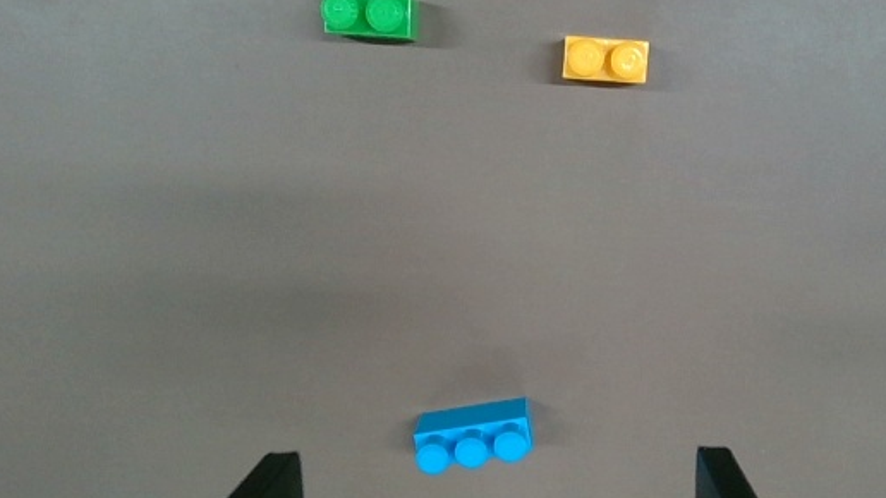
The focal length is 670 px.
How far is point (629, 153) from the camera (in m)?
0.545
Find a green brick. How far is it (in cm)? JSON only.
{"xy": [364, 14], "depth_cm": 48.1}
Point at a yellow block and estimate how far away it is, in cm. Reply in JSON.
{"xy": [591, 57], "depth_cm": 48.9}
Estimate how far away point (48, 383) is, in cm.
56.8
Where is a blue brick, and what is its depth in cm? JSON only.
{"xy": [461, 435], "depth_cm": 55.1}
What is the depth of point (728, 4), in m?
0.525
